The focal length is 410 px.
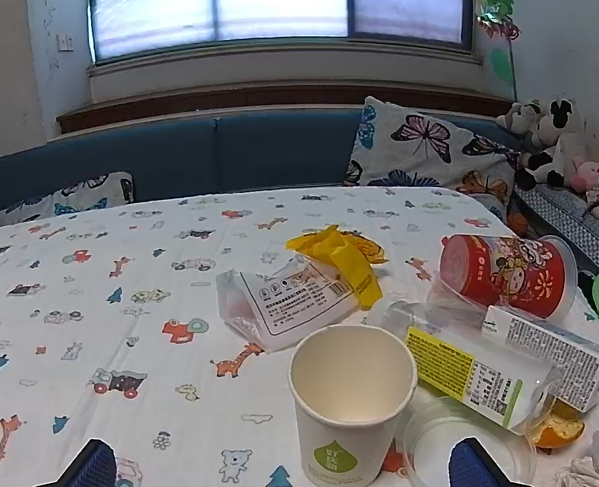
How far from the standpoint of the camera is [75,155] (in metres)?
1.35

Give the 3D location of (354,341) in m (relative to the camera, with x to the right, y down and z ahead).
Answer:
(0.032, 0.055, 0.230)

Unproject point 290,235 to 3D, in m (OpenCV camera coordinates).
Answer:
(-0.012, -0.011, 0.546)

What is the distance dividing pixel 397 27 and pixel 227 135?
126.4 cm

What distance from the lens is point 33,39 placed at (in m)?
1.28

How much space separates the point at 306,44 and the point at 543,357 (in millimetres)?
1985

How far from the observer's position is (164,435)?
9.95 inches

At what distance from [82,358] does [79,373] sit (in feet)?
0.07

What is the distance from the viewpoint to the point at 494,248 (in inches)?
12.75

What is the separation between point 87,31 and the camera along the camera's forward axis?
1.79m

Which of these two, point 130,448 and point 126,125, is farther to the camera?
point 126,125

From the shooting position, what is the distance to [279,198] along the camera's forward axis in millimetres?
675

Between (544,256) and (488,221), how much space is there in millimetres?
296

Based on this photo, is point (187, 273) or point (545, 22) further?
point (545, 22)

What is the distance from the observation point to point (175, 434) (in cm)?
25.4

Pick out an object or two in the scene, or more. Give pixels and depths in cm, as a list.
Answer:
- printed tablecloth (26, 341): 35.2 cm
- upright paper cup (352, 404): 23.0 cm

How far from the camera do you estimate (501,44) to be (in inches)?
58.06
